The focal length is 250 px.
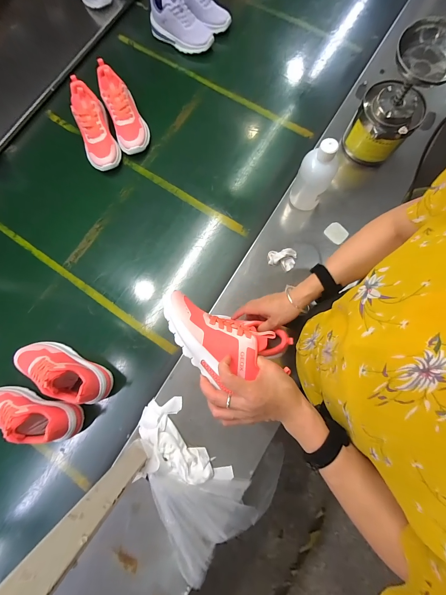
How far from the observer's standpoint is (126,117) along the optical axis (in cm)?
67.7

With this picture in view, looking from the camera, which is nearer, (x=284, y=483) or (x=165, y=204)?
(x=165, y=204)

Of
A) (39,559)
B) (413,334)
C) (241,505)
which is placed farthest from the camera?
(241,505)

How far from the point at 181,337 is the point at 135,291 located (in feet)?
1.101

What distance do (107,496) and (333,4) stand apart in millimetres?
1573

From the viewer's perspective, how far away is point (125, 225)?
67.4cm

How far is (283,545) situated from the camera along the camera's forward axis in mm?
1090

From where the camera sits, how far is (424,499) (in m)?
0.190

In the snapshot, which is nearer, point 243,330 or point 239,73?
point 243,330

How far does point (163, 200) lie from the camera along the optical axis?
695mm

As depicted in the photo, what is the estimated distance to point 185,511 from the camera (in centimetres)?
50.9

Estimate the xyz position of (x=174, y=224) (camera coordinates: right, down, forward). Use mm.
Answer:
(-133, -200, 683)

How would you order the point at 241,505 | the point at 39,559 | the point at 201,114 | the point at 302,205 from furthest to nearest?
1. the point at 201,114
2. the point at 302,205
3. the point at 241,505
4. the point at 39,559

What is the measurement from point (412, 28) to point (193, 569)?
3.721ft

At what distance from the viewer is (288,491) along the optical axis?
1165 mm

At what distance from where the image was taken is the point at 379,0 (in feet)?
2.891

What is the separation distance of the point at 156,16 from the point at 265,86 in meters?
0.388

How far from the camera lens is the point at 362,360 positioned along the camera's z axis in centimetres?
25.2

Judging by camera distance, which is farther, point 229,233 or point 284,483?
point 284,483

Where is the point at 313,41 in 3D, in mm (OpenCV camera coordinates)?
(304, -861, 830)

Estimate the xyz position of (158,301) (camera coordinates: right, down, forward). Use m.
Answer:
(-0.164, 0.009, 0.631)

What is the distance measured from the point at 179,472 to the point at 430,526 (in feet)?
1.507

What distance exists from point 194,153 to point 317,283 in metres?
0.568
